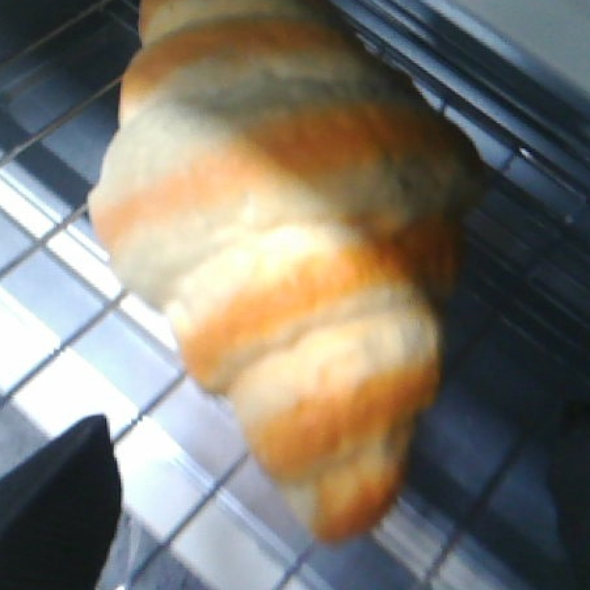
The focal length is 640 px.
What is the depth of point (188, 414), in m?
0.183
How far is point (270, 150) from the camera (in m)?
0.131
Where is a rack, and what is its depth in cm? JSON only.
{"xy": [32, 308], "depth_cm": 18.4}
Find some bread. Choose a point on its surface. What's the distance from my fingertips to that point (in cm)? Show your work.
Where the fingertips would meet: at (343, 456), depth ≈ 11.7 cm
Bread: at (283, 270), depth ≈ 12.7 cm
Forward = object depth - fingertip depth = 12.7 - 11.7 = 1.0 cm
Right of the fingertips ≈ -1.2 cm
Down from the fingertips ≈ -3.4 cm
Straight-line distance = √(forward² + right² + down²) = √(1.0² + (-1.2)² + (-3.4)²) = 3.7 cm
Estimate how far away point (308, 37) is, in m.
0.149
